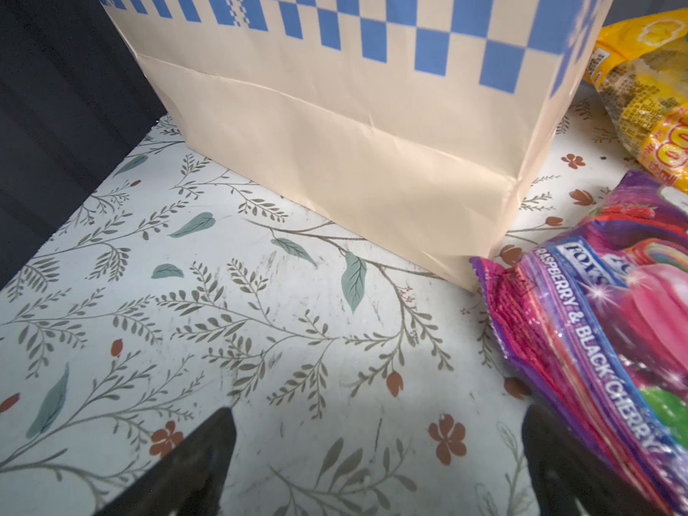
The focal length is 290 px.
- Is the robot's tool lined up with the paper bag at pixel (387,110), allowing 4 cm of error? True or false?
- False.
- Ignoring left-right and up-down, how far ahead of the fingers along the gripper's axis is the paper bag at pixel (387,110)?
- 72 mm.
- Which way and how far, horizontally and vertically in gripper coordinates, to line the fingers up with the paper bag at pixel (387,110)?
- Right: 6 mm / up: 85 mm.
